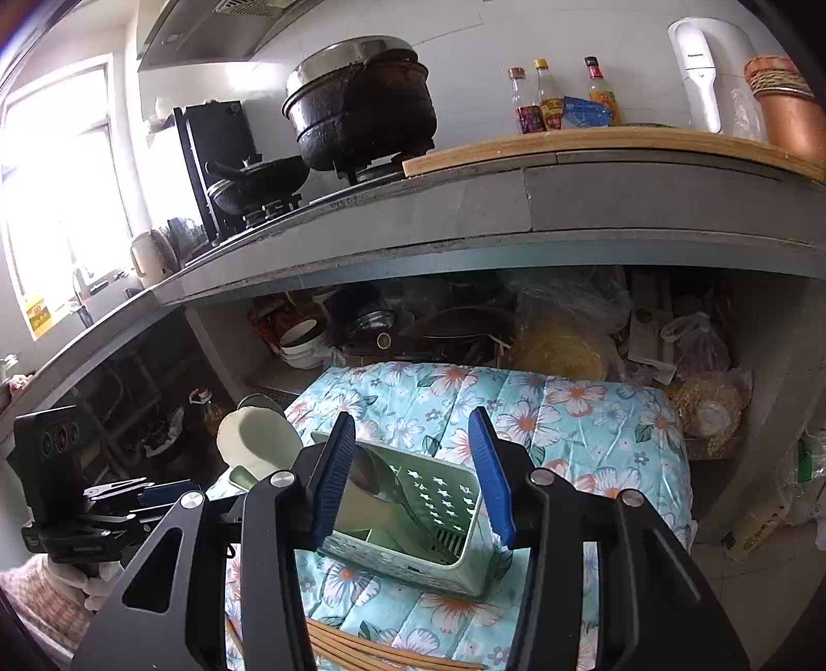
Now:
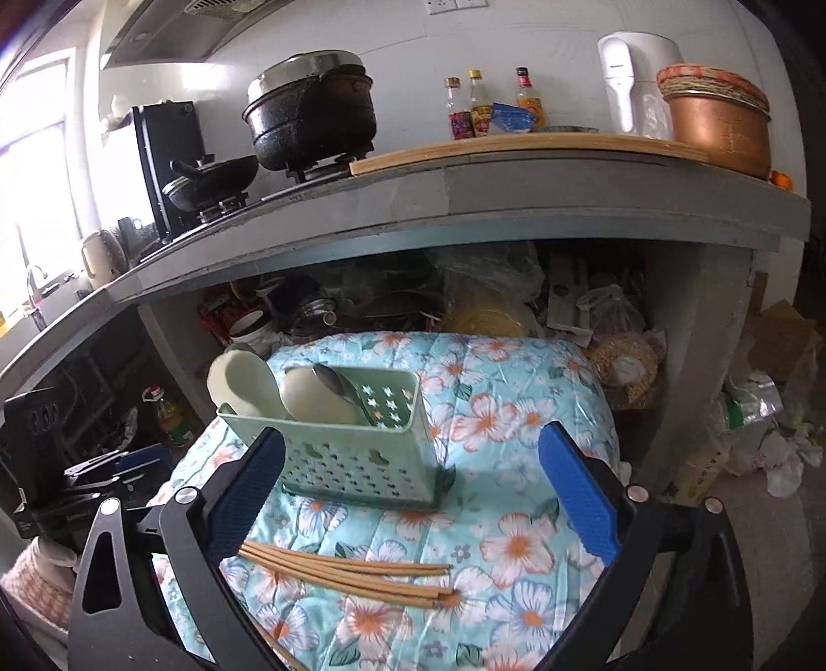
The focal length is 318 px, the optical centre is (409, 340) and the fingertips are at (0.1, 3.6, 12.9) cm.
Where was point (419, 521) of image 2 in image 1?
[460, 611]
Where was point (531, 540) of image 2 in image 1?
[582, 651]
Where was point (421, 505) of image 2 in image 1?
[465, 596]
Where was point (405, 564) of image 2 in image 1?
[435, 658]
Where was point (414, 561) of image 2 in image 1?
[446, 656]
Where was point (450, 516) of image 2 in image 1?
[497, 611]
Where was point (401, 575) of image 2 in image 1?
[428, 668]
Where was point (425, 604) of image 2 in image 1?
out of view
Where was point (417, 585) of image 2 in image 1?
out of view
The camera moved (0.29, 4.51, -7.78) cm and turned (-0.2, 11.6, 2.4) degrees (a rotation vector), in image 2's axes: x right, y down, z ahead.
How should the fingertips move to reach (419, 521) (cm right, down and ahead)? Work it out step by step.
Match in image 1: (460, 611)
Lens distortion: too large to triangulate
Depth by eye ≈ 27.0 cm
Right of the camera ≈ 1.0 cm
Down from the camera ≈ 17.4 cm
Offset = (right, down, depth) - fingertips = (1.0, 17.4, 27.0) - (0.1, 3.6, 12.9) = (0.9, 13.8, 14.1) cm
Between the fingers? no
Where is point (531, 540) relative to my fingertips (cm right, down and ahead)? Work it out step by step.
Match in image 1: (582, 651)
Lens distortion: too large to triangulate
Depth by eye ≈ 21.5 cm
Right of the camera ≈ 10.3 cm
Down from the camera ≈ 16.9 cm
Offset = (right, down, depth) - fingertips = (10.3, 16.9, 21.5) - (0.1, 3.6, 12.9) = (10.2, 13.3, 8.6) cm
Between the fingers? no
